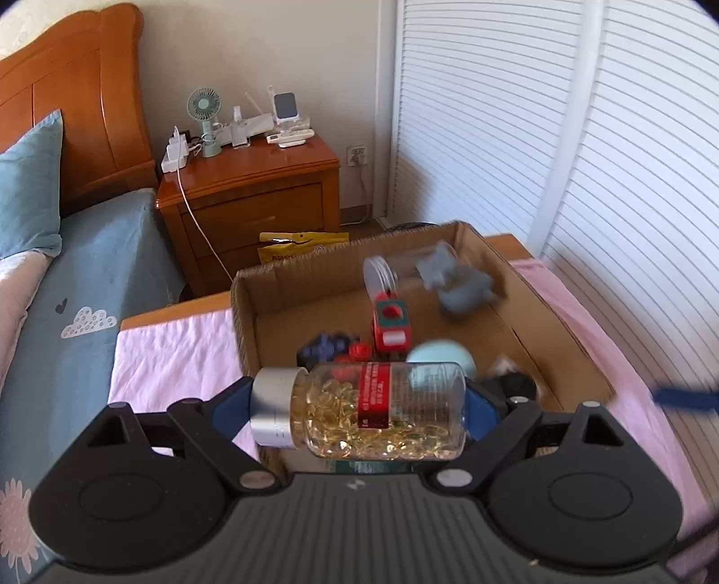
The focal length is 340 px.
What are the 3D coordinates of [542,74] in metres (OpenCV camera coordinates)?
(0.361, -0.440, 0.460)

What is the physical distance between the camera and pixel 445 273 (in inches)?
10.64

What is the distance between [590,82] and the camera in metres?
0.353

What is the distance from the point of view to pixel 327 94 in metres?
0.990

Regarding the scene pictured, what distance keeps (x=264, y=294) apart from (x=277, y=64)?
0.942 meters

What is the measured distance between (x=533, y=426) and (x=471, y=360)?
19.1cm

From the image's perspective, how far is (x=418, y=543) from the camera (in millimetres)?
42

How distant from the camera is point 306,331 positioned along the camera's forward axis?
1.051ft

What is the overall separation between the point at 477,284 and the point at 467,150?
2.199ft

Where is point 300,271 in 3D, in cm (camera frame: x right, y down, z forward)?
(-5.3, -2.9, 31.3)

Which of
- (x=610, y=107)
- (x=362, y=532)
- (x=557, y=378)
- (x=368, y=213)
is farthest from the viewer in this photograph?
(x=368, y=213)

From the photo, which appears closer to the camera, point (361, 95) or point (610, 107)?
point (610, 107)

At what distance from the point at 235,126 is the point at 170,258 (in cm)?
41.8

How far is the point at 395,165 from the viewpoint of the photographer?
1205 mm

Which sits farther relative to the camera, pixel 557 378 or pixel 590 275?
pixel 590 275

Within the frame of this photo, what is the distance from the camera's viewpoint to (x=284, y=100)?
0.780 metres

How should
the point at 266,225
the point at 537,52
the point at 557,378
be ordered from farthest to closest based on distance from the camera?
1. the point at 266,225
2. the point at 537,52
3. the point at 557,378

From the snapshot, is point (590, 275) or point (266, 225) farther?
point (266, 225)

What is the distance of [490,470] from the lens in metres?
0.060

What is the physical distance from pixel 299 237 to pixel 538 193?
590 mm

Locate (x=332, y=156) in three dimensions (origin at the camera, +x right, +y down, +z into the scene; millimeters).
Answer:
(-59, -366, 785)

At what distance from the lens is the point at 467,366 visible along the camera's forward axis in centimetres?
25.7

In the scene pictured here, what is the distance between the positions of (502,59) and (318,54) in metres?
0.621
